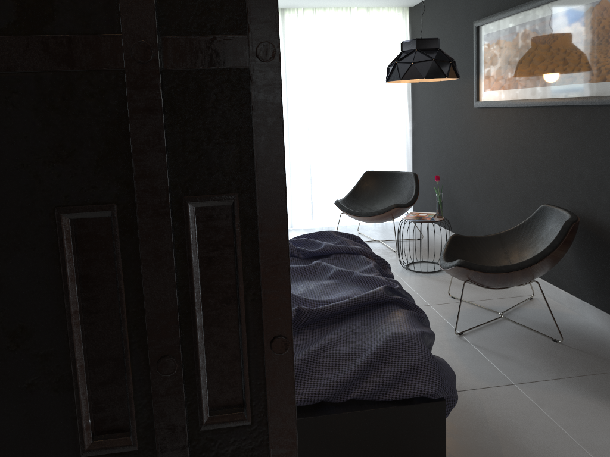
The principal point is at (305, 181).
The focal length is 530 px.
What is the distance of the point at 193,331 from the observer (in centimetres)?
60

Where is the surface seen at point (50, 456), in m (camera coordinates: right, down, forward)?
(-0.28, 0.30, 0.58)

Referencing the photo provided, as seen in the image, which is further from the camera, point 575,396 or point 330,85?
point 330,85

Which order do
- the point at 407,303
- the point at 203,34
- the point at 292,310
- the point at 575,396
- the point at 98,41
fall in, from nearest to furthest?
the point at 98,41, the point at 203,34, the point at 292,310, the point at 407,303, the point at 575,396

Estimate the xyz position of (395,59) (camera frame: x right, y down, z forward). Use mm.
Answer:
(732, -989, 4267)

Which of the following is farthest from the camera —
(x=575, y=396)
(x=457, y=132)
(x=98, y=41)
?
(x=457, y=132)

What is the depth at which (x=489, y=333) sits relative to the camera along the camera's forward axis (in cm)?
315

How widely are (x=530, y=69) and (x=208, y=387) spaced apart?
372 cm

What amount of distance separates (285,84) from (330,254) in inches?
132

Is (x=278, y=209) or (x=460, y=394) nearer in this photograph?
(x=278, y=209)

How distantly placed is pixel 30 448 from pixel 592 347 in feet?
10.1

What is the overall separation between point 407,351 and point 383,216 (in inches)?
122

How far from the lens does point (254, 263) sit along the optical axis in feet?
1.99

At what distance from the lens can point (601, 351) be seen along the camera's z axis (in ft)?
9.43

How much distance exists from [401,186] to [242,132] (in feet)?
16.6

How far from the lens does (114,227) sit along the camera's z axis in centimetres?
55

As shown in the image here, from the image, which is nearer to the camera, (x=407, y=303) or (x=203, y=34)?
(x=203, y=34)

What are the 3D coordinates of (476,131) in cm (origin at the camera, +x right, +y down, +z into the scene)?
(151, -44, 463)

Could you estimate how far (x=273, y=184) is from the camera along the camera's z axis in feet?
1.96

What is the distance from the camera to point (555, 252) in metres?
2.94

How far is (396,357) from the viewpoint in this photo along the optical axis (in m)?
1.91

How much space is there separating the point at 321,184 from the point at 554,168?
117 inches

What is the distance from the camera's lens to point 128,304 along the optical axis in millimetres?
568
